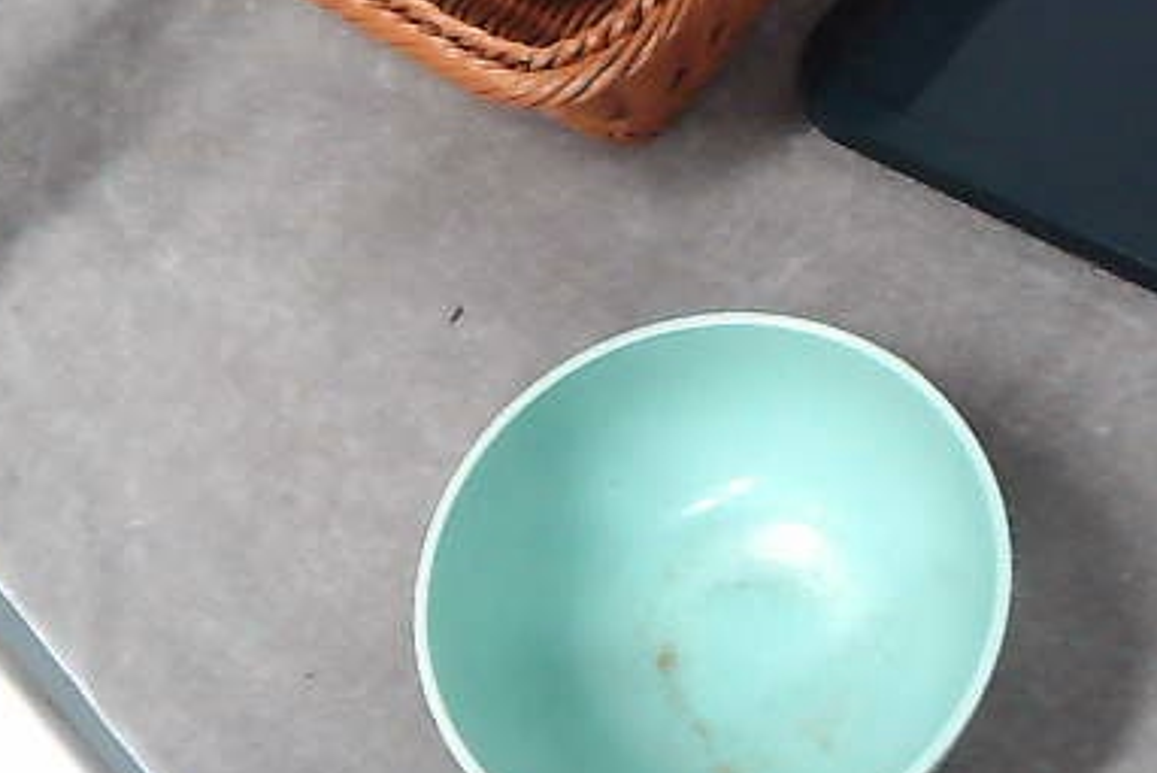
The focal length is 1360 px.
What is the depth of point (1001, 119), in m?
0.34
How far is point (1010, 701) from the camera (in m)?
0.29
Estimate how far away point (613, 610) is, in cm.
32.9
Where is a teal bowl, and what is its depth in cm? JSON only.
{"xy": [713, 592], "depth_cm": 32.8}
